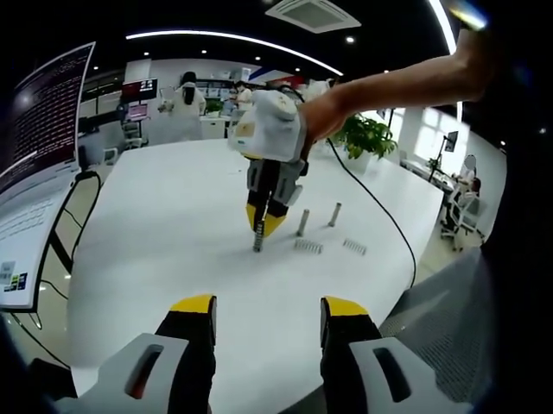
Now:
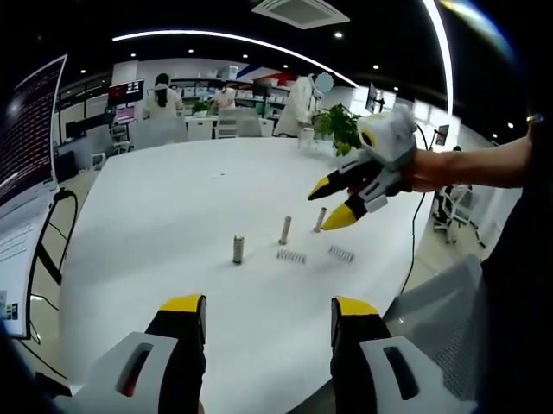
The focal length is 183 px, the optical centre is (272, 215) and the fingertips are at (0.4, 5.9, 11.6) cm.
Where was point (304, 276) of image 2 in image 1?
[319, 267]
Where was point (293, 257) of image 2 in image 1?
[309, 247]
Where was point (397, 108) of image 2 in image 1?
[406, 114]
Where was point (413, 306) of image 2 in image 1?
[419, 300]
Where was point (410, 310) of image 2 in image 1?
[417, 303]
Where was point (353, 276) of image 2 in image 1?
[365, 268]
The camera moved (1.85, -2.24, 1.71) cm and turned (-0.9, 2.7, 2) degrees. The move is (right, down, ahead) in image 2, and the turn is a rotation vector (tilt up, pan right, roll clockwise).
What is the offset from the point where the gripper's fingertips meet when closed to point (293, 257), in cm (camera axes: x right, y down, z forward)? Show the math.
Match in image 1: (309, 247)
Lens distortion: small
Without the rotation = (309, 247) rotated by (0.9, -2.7, -2) degrees = (301, 243)
Parallax in y = 243 - 257 = -14 px
Pixels from centre = 243 - 215 = 28 px
Depth = (focal length * move down - pixels from centre * move ahead) / parallax = (183 * (-2.24) - 28 * 1.71) / (-14) = (-409.92 - 47.88) / (-14) = -457.8 / (-14) = 32.7 cm
Right of the camera ≈ 3.9 cm
Down from the camera ≈ 7.7 cm
From the fingertips = (right, down, depth) - fingertips = (3.9, 7.7, 32.7) - (0.4, 5.9, 11.6) = (3.5, 1.8, 21.1) cm
Between the fingers? no
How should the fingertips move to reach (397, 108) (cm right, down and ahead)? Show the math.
Match in image 1: (406, 114)
Lens distortion: too large to triangulate
Depth ≈ 15.8 cm
Right of the camera ≈ 15.5 cm
Down from the camera ≈ -13.3 cm
From the fingertips = (right, down, depth) - fingertips = (15.5, -13.3, 15.8) - (0.4, 5.9, 11.6) = (15.1, -19.2, 4.2) cm
Between the fingers? no
